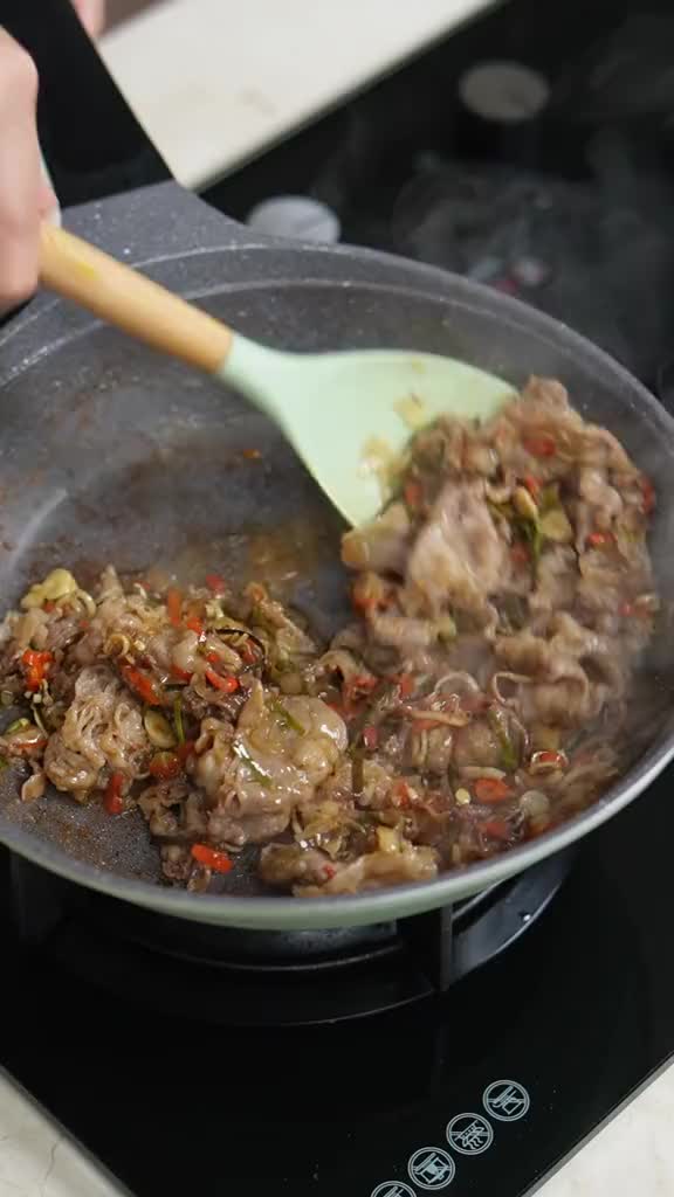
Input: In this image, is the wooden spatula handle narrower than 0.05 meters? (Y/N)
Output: Y
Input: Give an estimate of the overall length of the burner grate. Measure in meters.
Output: 0.217 meters
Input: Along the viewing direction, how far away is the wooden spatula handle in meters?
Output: 0.916 meters
